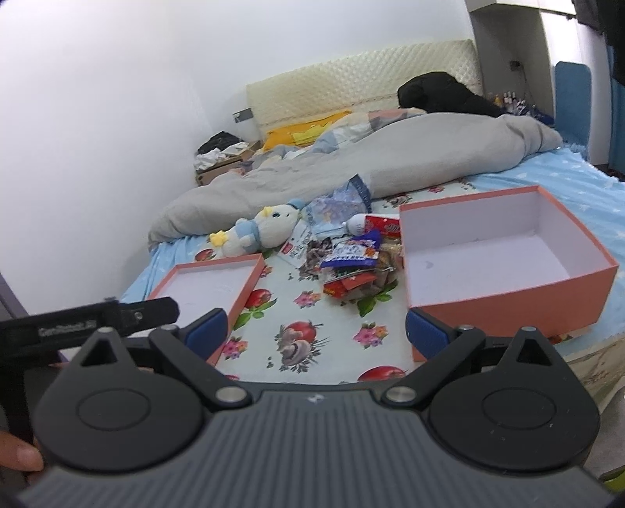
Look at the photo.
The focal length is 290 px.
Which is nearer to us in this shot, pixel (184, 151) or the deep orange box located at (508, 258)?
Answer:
Between pixel (184, 151) and the deep orange box located at (508, 258), the one that comes first in depth is the deep orange box located at (508, 258).
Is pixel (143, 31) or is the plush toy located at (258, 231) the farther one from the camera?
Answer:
Of pixel (143, 31) and the plush toy located at (258, 231), the one with the larger depth is pixel (143, 31).
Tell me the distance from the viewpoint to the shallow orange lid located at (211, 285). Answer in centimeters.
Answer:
Along the camera's viewing axis, the shallow orange lid located at (211, 285) is 72.3 cm out.
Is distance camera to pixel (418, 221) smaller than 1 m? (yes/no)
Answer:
Yes.
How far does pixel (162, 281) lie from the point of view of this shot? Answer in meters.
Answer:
Measured from the camera, pixel (162, 281) is 0.754 m away.
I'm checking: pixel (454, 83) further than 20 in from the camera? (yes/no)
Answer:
Yes.
